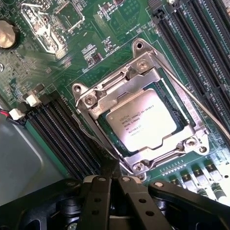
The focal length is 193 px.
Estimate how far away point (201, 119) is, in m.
0.143
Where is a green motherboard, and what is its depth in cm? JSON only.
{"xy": [100, 35], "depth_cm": 13.9}
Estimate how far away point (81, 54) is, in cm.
14.6
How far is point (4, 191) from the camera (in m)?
0.130
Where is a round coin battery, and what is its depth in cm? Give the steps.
Location: (4, 33)
Endpoints: (4, 20), (4, 48)
Size in the image = 48 - 20 = 28 px
True size ≈ 2.0 cm
Distance = focal length * true size / size in the image = 193 * 2.0 / 28 = 13.8 cm
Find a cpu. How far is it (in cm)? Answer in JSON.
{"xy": [146, 119], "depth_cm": 14.5}
